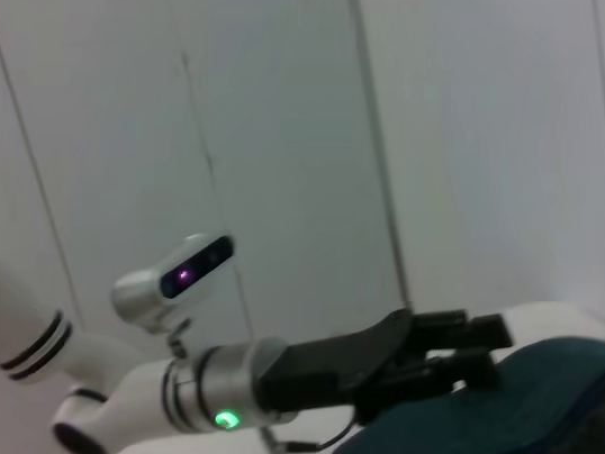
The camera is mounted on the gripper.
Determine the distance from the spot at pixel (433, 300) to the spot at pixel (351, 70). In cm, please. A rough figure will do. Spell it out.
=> Forty-six centimetres.
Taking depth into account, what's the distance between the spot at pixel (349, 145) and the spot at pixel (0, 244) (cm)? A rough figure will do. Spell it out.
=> Sixty-nine centimetres.
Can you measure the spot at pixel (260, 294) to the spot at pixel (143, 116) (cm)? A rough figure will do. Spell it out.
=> Forty-two centimetres.
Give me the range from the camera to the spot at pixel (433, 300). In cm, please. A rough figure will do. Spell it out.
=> One hundred twenty-six centimetres.
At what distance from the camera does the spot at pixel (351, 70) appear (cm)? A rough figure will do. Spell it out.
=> One hundred thirty-one centimetres.
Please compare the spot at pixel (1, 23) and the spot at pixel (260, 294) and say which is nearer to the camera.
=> The spot at pixel (1, 23).
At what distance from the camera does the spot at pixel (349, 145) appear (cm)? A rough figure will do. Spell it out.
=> One hundred thirty-four centimetres.
